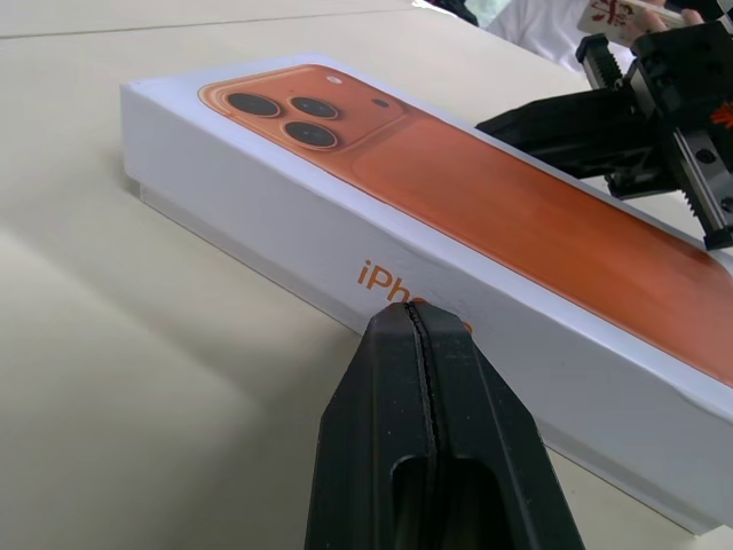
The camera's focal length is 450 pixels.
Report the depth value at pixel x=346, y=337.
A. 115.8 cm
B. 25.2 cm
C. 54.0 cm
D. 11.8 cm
D.

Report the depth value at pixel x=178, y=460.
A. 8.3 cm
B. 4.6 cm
A.

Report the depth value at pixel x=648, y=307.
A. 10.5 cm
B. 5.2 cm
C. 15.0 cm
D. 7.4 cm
A.

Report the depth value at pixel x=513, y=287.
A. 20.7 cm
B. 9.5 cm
B.

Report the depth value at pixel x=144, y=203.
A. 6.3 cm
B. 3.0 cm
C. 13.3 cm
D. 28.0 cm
C.

